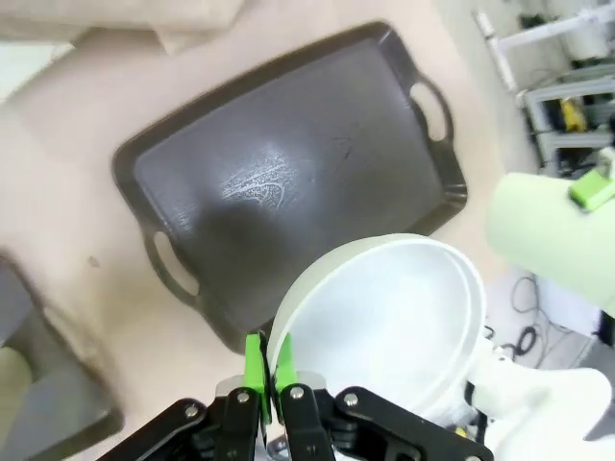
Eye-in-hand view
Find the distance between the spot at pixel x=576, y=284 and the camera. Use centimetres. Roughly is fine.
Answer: 16 centimetres
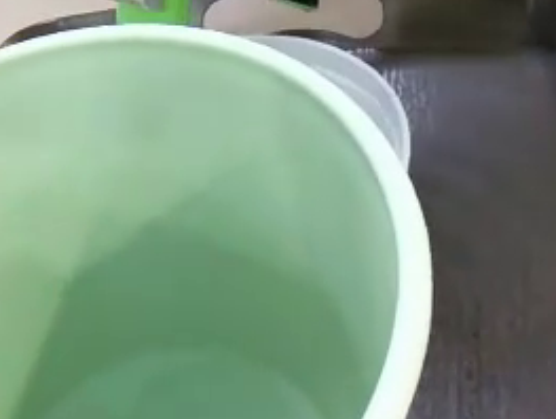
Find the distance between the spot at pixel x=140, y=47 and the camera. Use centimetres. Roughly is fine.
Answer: 11 centimetres
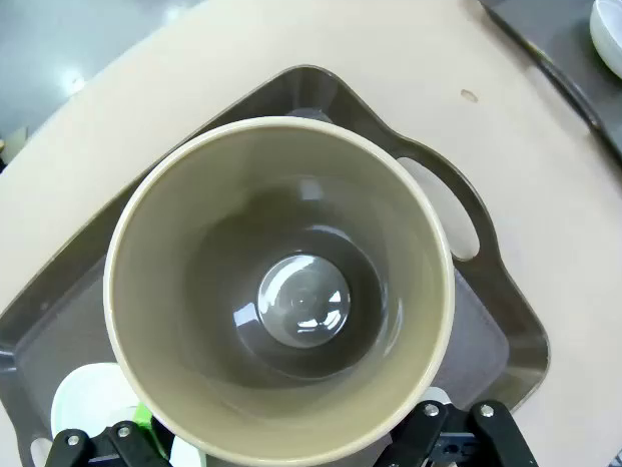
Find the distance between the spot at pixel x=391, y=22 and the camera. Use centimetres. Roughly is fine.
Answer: 29 centimetres
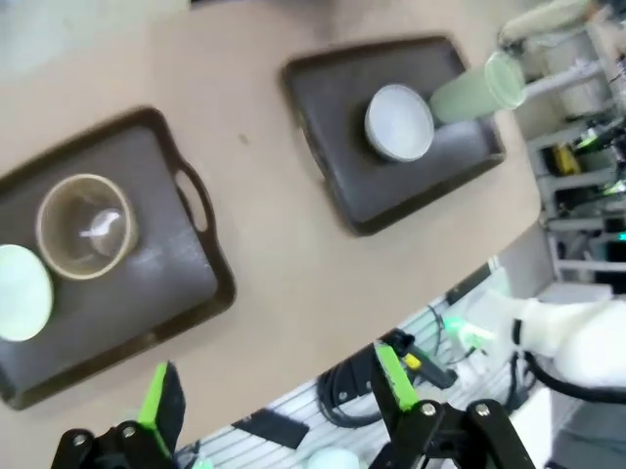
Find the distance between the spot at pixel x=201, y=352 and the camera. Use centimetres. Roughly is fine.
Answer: 45 centimetres
